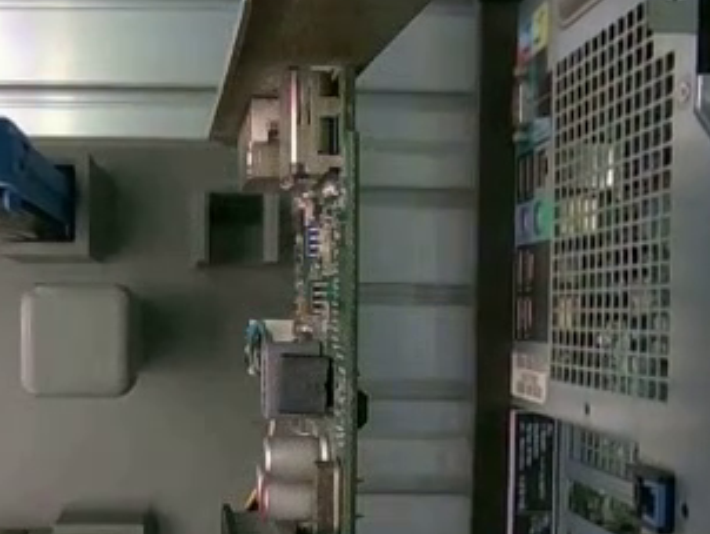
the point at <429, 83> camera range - 394mm
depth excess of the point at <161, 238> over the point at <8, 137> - 152mm
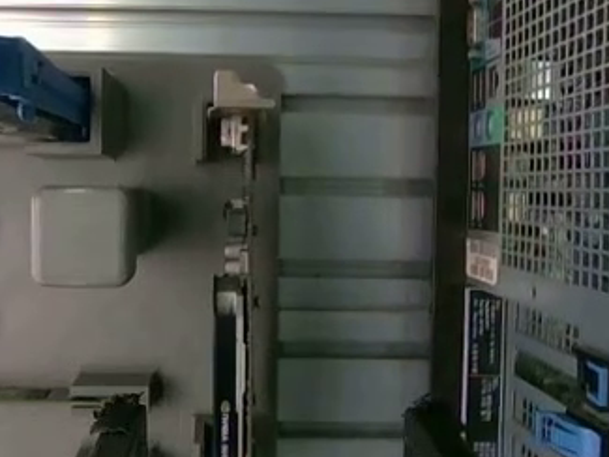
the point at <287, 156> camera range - 356mm
